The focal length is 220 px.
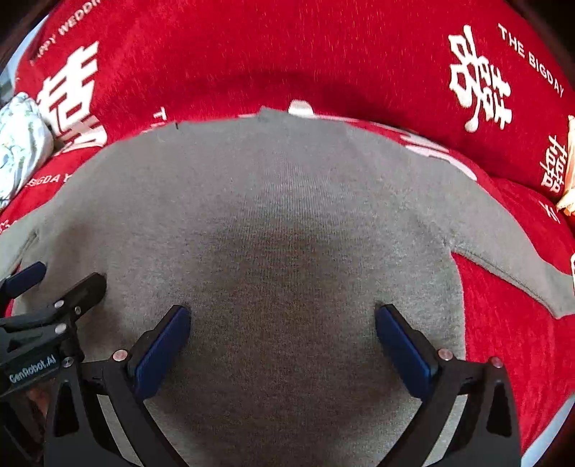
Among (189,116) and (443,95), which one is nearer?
(443,95)

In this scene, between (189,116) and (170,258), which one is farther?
(189,116)

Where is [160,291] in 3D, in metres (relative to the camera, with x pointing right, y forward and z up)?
(-0.071, 0.113, -0.027)

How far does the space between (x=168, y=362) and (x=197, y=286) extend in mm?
48

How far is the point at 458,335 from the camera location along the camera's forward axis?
0.090 meters

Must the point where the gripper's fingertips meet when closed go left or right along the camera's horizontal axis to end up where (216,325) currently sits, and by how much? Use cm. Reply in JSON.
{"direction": "left", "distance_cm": 3.5}

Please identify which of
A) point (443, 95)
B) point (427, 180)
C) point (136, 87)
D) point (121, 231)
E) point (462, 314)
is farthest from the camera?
point (136, 87)

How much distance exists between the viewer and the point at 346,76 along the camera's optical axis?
222 millimetres

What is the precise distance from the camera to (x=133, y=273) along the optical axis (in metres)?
0.119

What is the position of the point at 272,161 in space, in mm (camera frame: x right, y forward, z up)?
(-8, 184, 74)

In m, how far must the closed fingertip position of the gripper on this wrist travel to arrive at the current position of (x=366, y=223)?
0.077

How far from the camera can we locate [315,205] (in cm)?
15.1

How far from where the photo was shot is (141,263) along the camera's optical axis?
123 millimetres

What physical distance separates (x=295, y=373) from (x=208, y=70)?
0.368 m

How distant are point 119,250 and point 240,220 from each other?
3.71 inches

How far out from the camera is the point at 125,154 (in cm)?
21.6

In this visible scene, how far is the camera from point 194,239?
13.4 centimetres

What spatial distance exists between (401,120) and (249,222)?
11.83 inches

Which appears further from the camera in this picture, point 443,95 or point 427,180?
point 443,95

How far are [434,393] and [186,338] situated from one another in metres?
0.109

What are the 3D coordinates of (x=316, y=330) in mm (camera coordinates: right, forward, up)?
(17, 103, -42)

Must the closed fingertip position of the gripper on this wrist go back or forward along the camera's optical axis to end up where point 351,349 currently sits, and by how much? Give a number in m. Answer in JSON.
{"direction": "back", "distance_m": 0.033}

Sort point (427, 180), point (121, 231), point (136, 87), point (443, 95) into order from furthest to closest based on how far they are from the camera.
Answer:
point (136, 87)
point (443, 95)
point (427, 180)
point (121, 231)

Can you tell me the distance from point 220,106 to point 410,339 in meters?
0.374

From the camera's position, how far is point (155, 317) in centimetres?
10.4

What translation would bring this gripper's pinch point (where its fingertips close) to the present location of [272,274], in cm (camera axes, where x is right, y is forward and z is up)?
(-0.6, -0.9, 2.1)

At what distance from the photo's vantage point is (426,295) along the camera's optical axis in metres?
0.108
